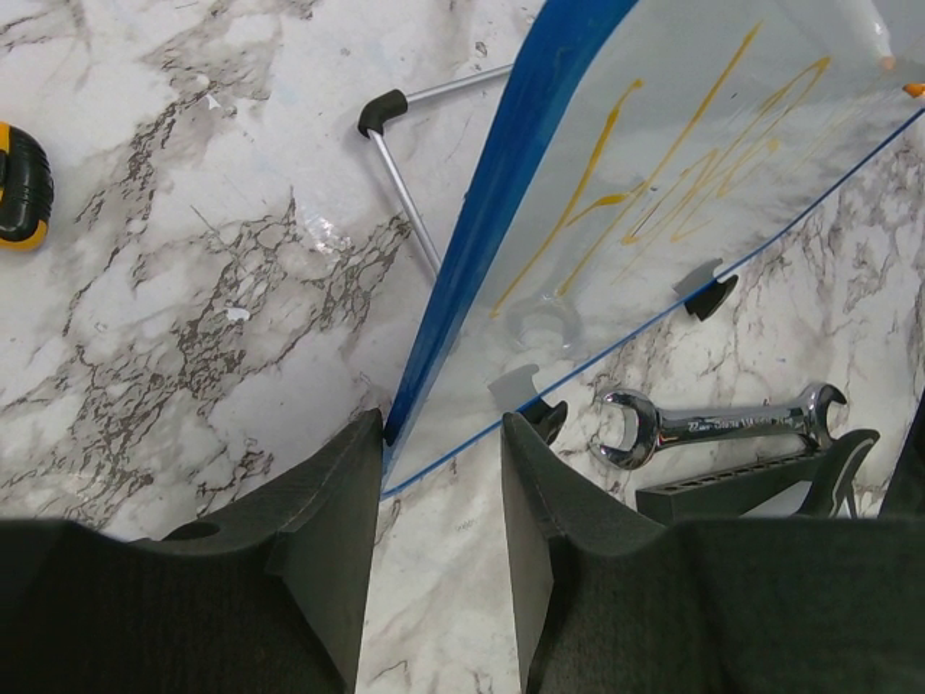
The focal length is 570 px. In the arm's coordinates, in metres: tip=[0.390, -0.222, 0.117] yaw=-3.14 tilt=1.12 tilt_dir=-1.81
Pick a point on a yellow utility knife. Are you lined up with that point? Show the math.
Yellow utility knife: pixel (26, 188)
Spot straight below the gripper: (345, 438)
Gap right in the picture ≈ -0.113 m
Gap up in the picture ≈ 0.076 m
Picture right, in the arm's axes = (cos(yaw), sin(yaw)) = (cos(-3.14), sin(-3.14)) = (-1.000, -0.002)
Picture up, in the arm's axes = (-sin(yaw), cos(yaw)) = (0.002, -1.000)
Move = gap right · picture right + gap up · picture up = -0.113 · (-1.000, -0.002) + 0.076 · (0.002, -1.000) = (0.113, -0.076) m
New position = tip + move = (0.390, -0.222) + (0.113, -0.076) = (0.503, -0.298) m
Length of the move = √(0.113² + (-0.076)²) = 0.136 m
Lined up (within 0.02 m)? 0.136 ≥ 0.02, so no
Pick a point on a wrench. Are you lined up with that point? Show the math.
Wrench: pixel (662, 430)
Spot straight below the gripper: (345, 438)
Gap right in the picture ≈ 0.171 m
Gap up in the picture ≈ 0.008 m
Picture right, in the arm's axes = (cos(yaw), sin(yaw)) = (cos(-3.14), sin(-3.14)) = (-1.000, -0.002)
Picture up, in the arm's axes = (-sin(yaw), cos(yaw)) = (0.002, -1.000)
Move = gap right · picture right + gap up · picture up = 0.171 · (-1.000, -0.002) + 0.008 · (0.002, -1.000) = (-0.171, -0.008) m
New position = tip + move = (0.390, -0.222) + (-0.171, -0.008) = (0.219, -0.230) m
Length of the move = √((-0.171)² + (-0.008)²) = 0.171 m
Lined up (within 0.02 m)? 0.171 ≥ 0.02, so no
